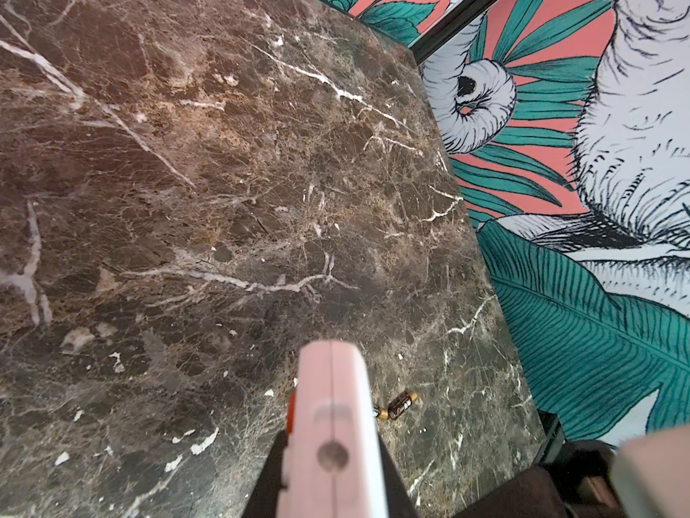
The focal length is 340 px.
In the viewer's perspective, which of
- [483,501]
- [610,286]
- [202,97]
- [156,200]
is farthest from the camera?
[610,286]

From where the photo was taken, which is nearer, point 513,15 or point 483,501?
point 483,501

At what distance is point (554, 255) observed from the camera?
63.7 cm

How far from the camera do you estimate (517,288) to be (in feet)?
2.243

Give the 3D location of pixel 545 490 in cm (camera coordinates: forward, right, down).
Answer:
(12.4, 6.8, 7.4)

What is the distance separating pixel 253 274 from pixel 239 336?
52 millimetres

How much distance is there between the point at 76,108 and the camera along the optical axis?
229 mm

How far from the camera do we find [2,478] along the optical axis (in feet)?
0.534

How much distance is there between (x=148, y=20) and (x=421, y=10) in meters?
0.536

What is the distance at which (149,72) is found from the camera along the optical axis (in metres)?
0.274

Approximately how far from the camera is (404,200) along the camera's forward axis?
1.658 ft

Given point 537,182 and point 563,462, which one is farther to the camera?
point 537,182

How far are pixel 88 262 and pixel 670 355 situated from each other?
752 mm

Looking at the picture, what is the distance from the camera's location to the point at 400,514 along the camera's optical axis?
63 mm

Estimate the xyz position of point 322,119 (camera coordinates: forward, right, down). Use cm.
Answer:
(42.2, -3.0, -16.2)

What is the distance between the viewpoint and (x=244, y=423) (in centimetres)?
25.5

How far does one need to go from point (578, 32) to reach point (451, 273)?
0.427 m
